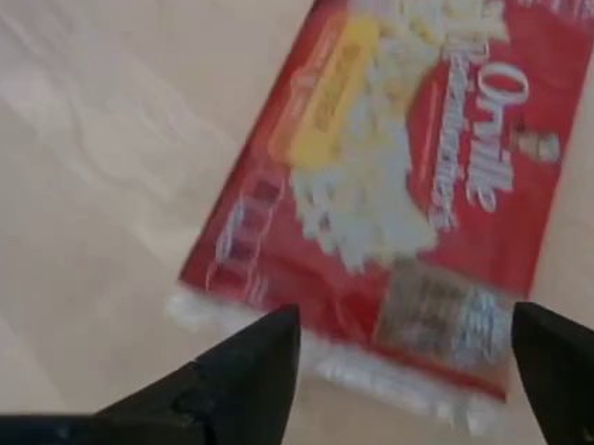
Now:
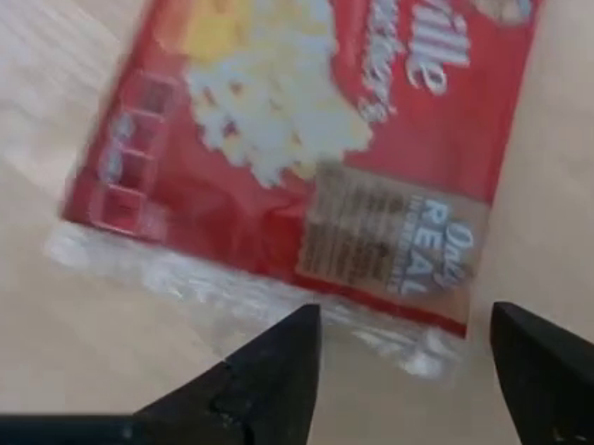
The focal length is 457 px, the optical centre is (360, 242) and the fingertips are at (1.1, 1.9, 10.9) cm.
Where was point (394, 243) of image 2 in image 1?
[451, 323]
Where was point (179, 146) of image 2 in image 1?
[282, 233]
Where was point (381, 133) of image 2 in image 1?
[444, 237]
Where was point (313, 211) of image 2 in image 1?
[388, 293]
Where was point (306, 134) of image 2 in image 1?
[385, 233]
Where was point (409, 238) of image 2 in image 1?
[464, 319]
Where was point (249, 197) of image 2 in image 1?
[336, 278]
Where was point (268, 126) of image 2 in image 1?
[355, 224]
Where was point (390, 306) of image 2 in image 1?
[444, 373]
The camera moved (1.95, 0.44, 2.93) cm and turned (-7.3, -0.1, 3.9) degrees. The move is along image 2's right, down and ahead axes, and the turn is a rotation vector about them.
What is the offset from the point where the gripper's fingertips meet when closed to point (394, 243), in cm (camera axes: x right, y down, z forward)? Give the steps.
In image 1: (451, 323)
Lens distortion: small
With the camera's turn undone = (451, 323) rotated by (7.3, 0.1, -3.9) degrees = (454, 258)
Disparity in x = 454 - 394 = 60 px
Pixels from centre = 454 - 360 = 94 px
Depth = (focal length * move right - pixels from centre * move ahead) / disparity = (457 * 1.95 - 94 * 2.93) / 60 = (891.15 - 275.42) / 60 = 615.73 / 60 = 10.3 cm
Right of the camera = (x - centre x) * depth / focal length = (394 - 360) * 10.3 / 457 = 0.8 cm
Down from the camera = (y - centre y) * depth / focal length = (243 - 242) * 10.3 / 457 = 0.0 cm
From the fingertips = (right, down, depth) - fingertips = (0.8, 0.0, 10.3) - (1.1, 1.9, 10.9) = (-0.3, -1.9, -0.6) cm
Between the fingers? no
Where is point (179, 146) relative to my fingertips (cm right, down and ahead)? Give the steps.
In image 1: (282, 233)
Lens distortion: small
With the camera's turn undone = (282, 233) rotated by (7.3, 0.1, -3.9) degrees = (280, 180)
Disparity in x = 280 - 179 = 101 px
Pixels from centre = 280 - 360 = -80 px
Depth = (focal length * move right - pixels from centre * move ahead) / disparity = (457 * 1.95 - (-80) * 2.93) / 101 = (891.15 - (-234.4)) / 101 = 1125.55 / 101 = 11.1 cm
Right of the camera = (x - centre x) * depth / focal length = (179 - 360) * 11.1 / 457 = -4.4 cm
Down from the camera = (y - centre y) * depth / focal length = (146 - 242) * 11.1 / 457 = -2.3 cm
From the fingertips = (right, down, depth) - fingertips = (-4.4, -2.3, 11.1) - (1.1, 1.9, 10.9) = (-5.5, -4.2, 0.2) cm
Between the fingers? no
